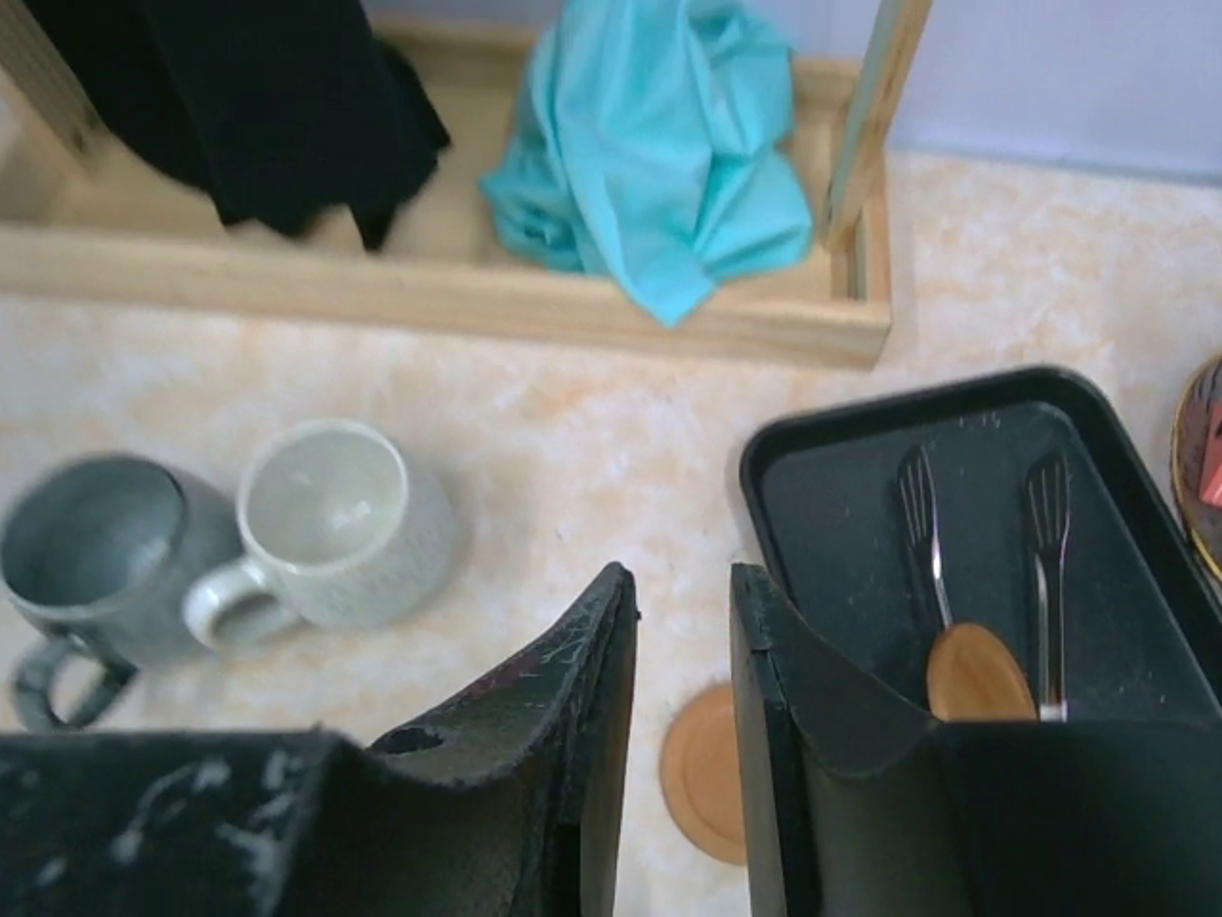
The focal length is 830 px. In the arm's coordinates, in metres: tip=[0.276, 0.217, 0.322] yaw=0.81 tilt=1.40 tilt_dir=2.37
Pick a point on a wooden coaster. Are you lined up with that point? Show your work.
Wooden coaster: pixel (699, 768)
Where the gripper would land if it went straight down: (669, 811)
Offset right in the image ≈ 0.015 m
Offset up in the image ≈ 0.020 m
Image right, in the arm's axes = (cos(yaw), sin(yaw)) = (cos(0.81), sin(0.81)) = (0.689, 0.724)
Image up, in the arm's axes = (-sin(yaw), cos(yaw)) = (-0.724, 0.689)
Move = offset right · image right + offset up · image up = 0.015 · (0.689, 0.724) + 0.020 · (-0.724, 0.689) = (-0.004, 0.025) m
Goal = tip + move = (0.276, 0.217) + (-0.004, 0.025) = (0.272, 0.242) m
Distance to move = √((-0.004)² + 0.025²) = 0.025 m
Lined up (within 0.02 m)? 0.025 ≥ 0.02, so no
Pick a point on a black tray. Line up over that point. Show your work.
Black tray: pixel (1161, 667)
Where the gripper would land if it went straight down: (669, 811)
Offset right in the image ≈ 0.276 m
Offset up in the image ≈ 0.076 m
Image right, in the arm's axes = (cos(yaw), sin(yaw)) = (cos(0.81), sin(0.81)) = (0.689, 0.724)
Image up, in the arm's axes = (-sin(yaw), cos(yaw)) = (-0.724, 0.689)
Move = offset right · image right + offset up · image up = 0.276 · (0.689, 0.724) + 0.076 · (-0.724, 0.689) = (0.135, 0.252) m
Goal = tip + move = (0.276, 0.217) + (0.135, 0.252) = (0.411, 0.469) m
Distance to move = √(0.135² + 0.252²) = 0.286 m
Already lined up (within 0.02 m)? 0.286 ≥ 0.02, so no
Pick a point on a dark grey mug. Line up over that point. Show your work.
Dark grey mug: pixel (121, 526)
Where the gripper would land if it went straight down: (669, 811)
Offset right in the image ≈ -0.275 m
Offset up in the image ≈ 0.122 m
Image right, in the arm's axes = (cos(yaw), sin(yaw)) = (cos(0.81), sin(0.81)) = (0.689, 0.724)
Image up, in the arm's axes = (-sin(yaw), cos(yaw)) = (-0.724, 0.689)
Move = offset right · image right + offset up · image up = -0.275 · (0.689, 0.724) + 0.122 · (-0.724, 0.689) = (-0.278, -0.115) m
Goal = tip + move = (0.276, 0.217) + (-0.278, -0.115) = (-0.002, 0.102) m
Distance to move = √((-0.278)² + (-0.115)²) = 0.301 m
Already lined up (within 0.02 m)? 0.301 ≥ 0.02, so no
